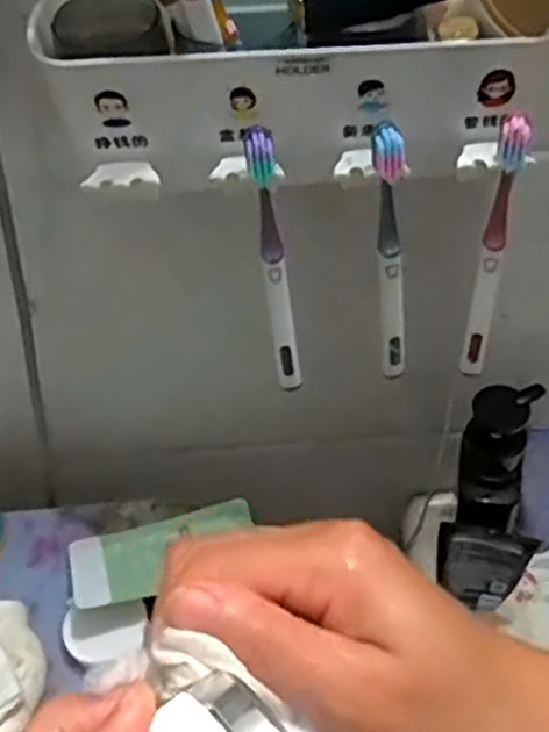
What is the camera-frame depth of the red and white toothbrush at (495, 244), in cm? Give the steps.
Opposite edges: (520, 113), (472, 376)
Real size across the line of sight ≈ 14.9 cm
Size in pixels = sqrt((520 - 472)^2 + (376 - 113)^2) = 267 px
Focal length ≈ 840 px
Distance from the camera = focal length * real size / size in pixels = 840 * 14.9 / 267 = 46.9 cm
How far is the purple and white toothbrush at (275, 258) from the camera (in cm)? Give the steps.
Opposite edges: (256, 125), (294, 390)
Real size across the line of sight ≈ 14.9 cm
Size in pixels = sqrt((294 - 256)^2 + (390 - 125)^2) = 268 px
Distance from the camera = focal length * real size / size in pixels = 840 * 14.9 / 268 = 46.7 cm
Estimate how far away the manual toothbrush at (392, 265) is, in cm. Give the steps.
Opposite edges: (389, 120), (400, 376)
Real size across the line of sight ≈ 14.3 cm
Size in pixels = sqrt((400 - 389)^2 + (376 - 120)^2) = 256 px
Distance from the camera = focal length * real size / size in pixels = 840 * 14.3 / 256 = 46.9 cm
